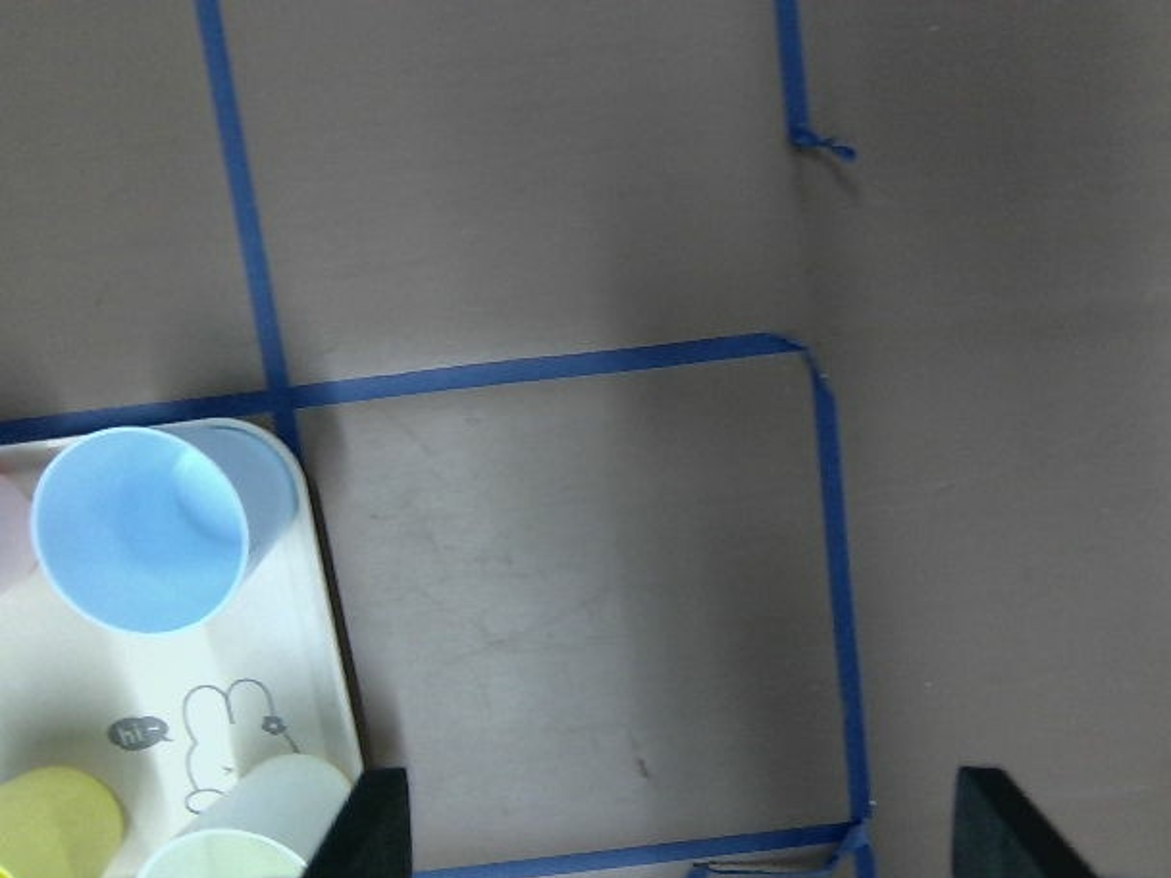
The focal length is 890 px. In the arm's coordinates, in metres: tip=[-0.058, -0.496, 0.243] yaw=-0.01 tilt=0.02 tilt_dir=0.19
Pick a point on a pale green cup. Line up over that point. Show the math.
Pale green cup: pixel (222, 869)
Spot straight below the gripper: (639, 533)
Offset right in the image ~ -0.191 m
Offset up in the image ~ -0.144 m
Image right, in the arm's axes = (cos(yaw), sin(yaw)) = (cos(-0.01), sin(-0.01)) = (1.000, -0.010)
Image up, in the arm's axes = (-sin(yaw), cos(yaw)) = (0.010, 1.000)
Move = offset right * image right + offset up * image up = -0.191 * (1.000, -0.010) + (-0.144) * (0.010, 1.000) = (-0.192, -0.142) m
Goal = tip + move = (-0.058, -0.496) + (-0.192, -0.142) = (-0.250, -0.638) m
Distance to move = sqrt((-0.192)**2 + (-0.142)**2) = 0.239 m
Lined up already (within 0.02 m)? 0.239 >= 0.02, so no
